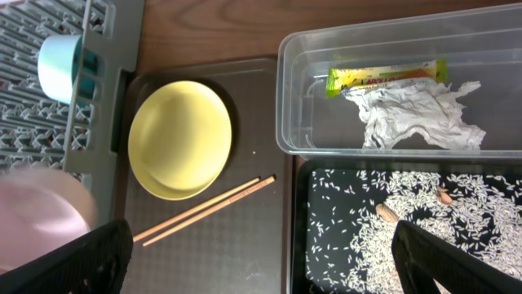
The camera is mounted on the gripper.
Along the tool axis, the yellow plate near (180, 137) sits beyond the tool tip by 31.9 centimetres.
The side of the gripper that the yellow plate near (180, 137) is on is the left.
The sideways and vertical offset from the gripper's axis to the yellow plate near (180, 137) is 12.7 centimetres left and 9.3 centimetres down.
